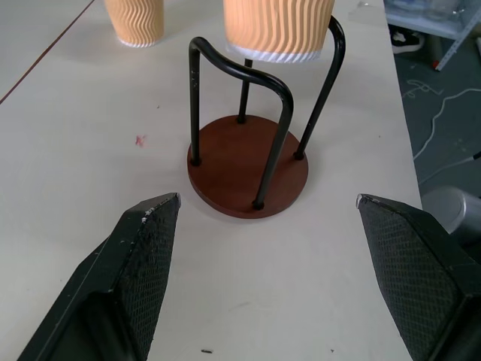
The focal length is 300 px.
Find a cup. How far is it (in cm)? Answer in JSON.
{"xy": [137, 19], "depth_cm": 29.2}
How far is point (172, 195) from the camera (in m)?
0.100
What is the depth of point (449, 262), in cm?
6.2
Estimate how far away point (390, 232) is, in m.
0.082
